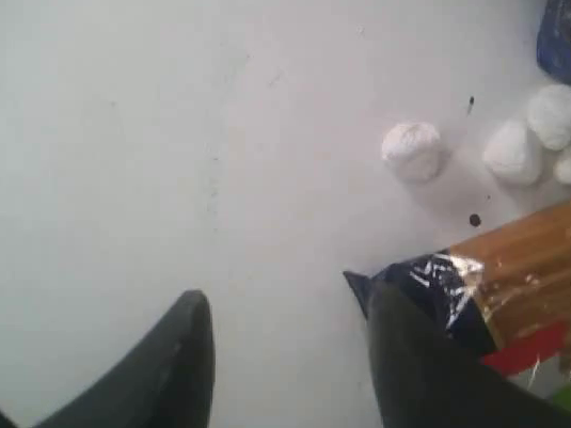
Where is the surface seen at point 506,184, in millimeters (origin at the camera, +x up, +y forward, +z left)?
(11, 195, -81)

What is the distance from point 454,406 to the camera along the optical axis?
7.2cm

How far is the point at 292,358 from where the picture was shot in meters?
0.211

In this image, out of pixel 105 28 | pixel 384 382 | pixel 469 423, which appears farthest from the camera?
pixel 105 28

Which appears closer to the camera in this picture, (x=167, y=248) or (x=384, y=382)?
(x=384, y=382)

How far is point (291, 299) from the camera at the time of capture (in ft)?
0.682

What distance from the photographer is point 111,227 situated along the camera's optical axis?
0.692ft

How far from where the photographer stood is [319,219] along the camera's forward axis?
20.3 cm

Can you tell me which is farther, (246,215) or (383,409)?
(246,215)

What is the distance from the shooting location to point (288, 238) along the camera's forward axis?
20.5cm

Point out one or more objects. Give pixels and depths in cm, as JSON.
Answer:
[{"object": "long blue-ended spaghetti pack", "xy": [537, 265], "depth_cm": 17.7}]

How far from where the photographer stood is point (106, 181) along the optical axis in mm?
209

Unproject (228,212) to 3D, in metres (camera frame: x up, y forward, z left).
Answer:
(0.000, 0.206, 0.022)

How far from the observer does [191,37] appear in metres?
0.199

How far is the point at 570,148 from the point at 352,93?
0.259ft

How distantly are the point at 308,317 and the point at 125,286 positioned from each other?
2.94 inches

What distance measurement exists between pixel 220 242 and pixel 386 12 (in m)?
0.108

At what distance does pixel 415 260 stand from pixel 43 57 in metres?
0.164
